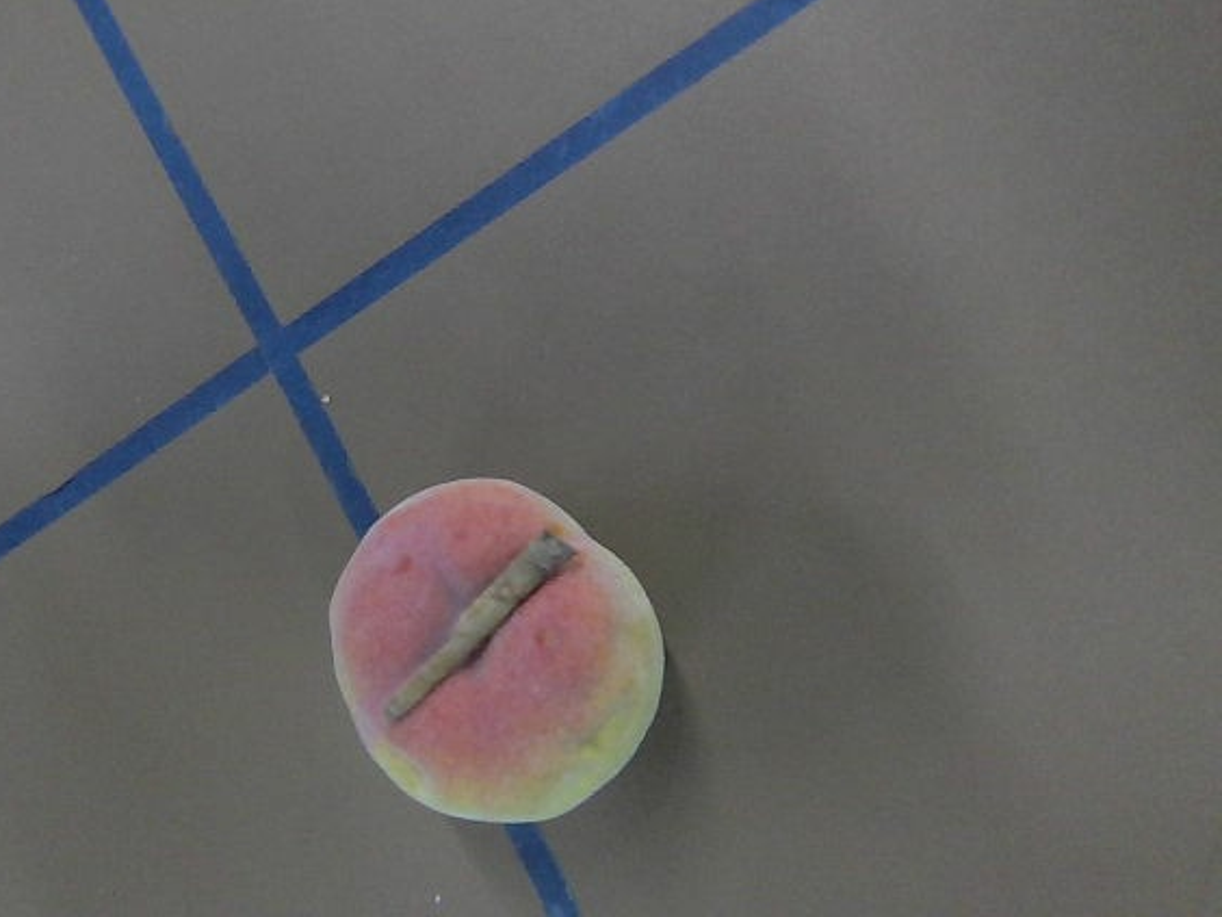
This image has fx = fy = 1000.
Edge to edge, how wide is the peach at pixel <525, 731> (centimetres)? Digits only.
8.1
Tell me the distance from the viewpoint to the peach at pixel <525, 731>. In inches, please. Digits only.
8.6
